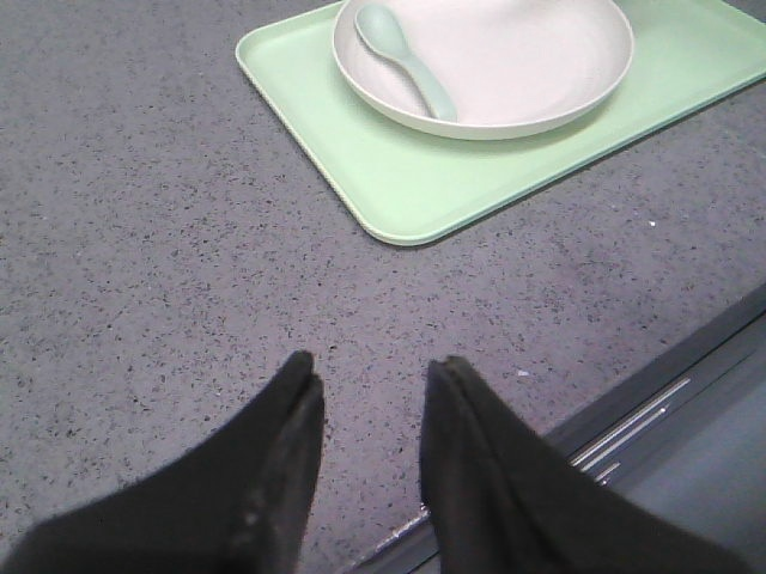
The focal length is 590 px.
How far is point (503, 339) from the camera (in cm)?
31.8
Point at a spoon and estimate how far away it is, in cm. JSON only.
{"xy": [378, 29], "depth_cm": 47.0}
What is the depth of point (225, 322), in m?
0.332
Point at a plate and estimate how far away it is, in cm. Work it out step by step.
Location: (524, 66)
Endpoints: (340, 69), (627, 69)
Apparent size = 627 − 340 = 287 px
True size ≈ 20.1 cm
Distance = focal length × true size ÷ apparent size = 590 × 20.1 ÷ 287 = 41.3 cm
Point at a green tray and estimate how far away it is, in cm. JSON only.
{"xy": [413, 185], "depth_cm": 38.7}
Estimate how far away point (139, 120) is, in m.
0.444
